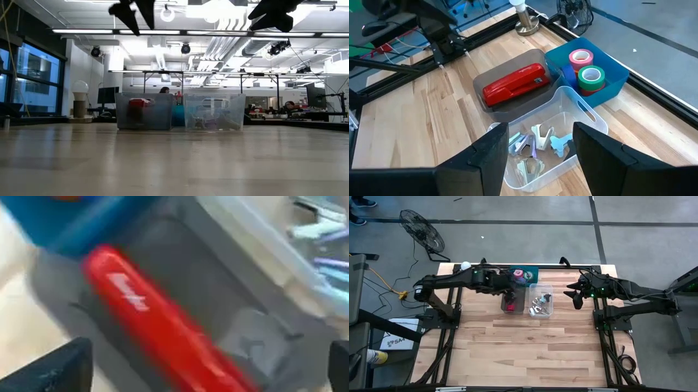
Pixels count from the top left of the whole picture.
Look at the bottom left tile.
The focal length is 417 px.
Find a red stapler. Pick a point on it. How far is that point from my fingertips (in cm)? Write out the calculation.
Where the fingertips would meet: pixel (212, 365), depth ≈ 11.0 cm
Red stapler: pixel (171, 341), depth ≈ 28.8 cm
Ahead = object depth - fingertip depth = 28.8 - 11.0 = 17.8 cm
Right of the fingertips ≈ -1.2 cm
Down from the fingertips ≈ 1.4 cm
Distance = √(ahead² + right² + down²) = √(17.8² + (-1.2)² + 1.4²) = 17.9 cm
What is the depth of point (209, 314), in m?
0.359
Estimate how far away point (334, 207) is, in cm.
34.6
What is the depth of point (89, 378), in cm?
10.6
